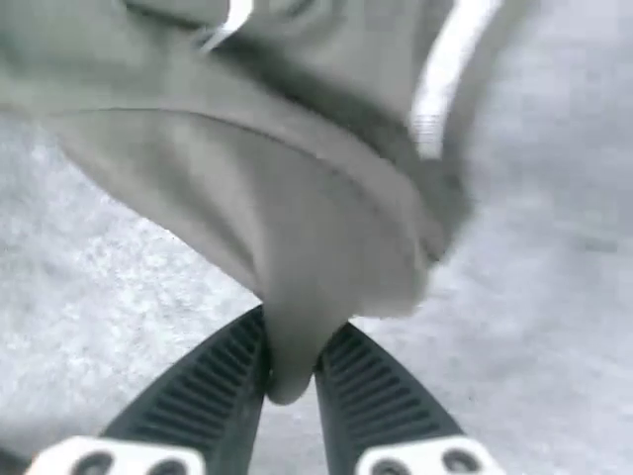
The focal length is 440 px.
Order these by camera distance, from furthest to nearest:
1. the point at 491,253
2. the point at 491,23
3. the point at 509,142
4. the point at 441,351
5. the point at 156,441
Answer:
the point at 441,351
the point at 491,253
the point at 509,142
the point at 491,23
the point at 156,441

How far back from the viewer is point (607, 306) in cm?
22.3

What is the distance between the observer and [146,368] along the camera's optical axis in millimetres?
240

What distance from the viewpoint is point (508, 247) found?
0.209 meters

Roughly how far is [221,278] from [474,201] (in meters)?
0.124

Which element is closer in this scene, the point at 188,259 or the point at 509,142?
the point at 509,142

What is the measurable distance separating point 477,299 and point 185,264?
14.4 cm

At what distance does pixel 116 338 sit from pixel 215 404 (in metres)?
0.168

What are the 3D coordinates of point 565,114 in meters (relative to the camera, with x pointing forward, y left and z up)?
(0.182, -0.097, 0.050)

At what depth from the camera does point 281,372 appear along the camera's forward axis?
0.121 meters

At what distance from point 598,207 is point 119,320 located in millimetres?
235

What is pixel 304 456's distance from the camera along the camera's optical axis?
265mm

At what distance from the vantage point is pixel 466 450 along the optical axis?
76 mm

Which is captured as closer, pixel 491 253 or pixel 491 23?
pixel 491 23

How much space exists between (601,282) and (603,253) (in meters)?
0.016

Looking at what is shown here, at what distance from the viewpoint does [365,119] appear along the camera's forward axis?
173 mm

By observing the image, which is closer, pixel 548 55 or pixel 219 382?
pixel 219 382

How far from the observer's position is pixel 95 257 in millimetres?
212

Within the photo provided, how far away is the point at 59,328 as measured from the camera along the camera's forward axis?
0.229m

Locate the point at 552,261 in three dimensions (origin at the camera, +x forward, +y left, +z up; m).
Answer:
(0.212, -0.107, -0.011)

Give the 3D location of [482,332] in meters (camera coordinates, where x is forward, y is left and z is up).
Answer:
(0.231, -0.081, -0.049)

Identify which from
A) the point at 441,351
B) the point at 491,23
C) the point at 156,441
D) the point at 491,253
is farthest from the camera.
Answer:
the point at 441,351

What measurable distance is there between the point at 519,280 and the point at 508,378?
2.41 inches
